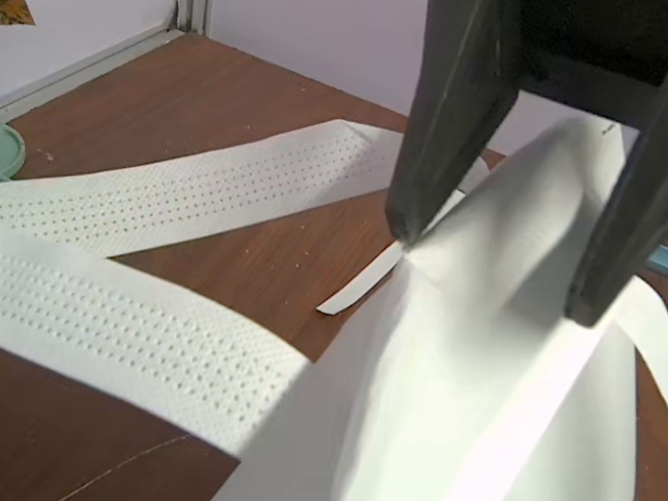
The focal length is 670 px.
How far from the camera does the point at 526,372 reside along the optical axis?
0.459 feet

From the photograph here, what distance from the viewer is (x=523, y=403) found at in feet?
0.45

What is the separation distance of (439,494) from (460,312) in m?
0.04

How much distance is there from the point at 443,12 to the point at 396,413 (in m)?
0.09

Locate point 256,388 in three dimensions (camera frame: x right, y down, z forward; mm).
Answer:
(-15, 24, 134)

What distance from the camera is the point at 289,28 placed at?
0.80 m

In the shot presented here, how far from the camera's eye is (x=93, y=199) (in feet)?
0.60

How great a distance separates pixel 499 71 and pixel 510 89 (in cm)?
1.4

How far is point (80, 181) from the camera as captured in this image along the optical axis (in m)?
0.18

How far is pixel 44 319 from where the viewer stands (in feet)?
0.46

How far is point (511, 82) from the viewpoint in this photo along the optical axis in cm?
19.1

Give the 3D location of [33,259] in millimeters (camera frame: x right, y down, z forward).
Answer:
(-64, 1, 144)

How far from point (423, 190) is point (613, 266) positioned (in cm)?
4.4

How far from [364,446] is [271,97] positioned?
0.61m

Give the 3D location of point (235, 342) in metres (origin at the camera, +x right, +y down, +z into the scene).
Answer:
(-0.020, 0.017, 0.136)

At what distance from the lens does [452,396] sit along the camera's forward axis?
131mm

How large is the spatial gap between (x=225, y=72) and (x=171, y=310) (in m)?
0.61

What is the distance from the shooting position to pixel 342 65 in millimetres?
793
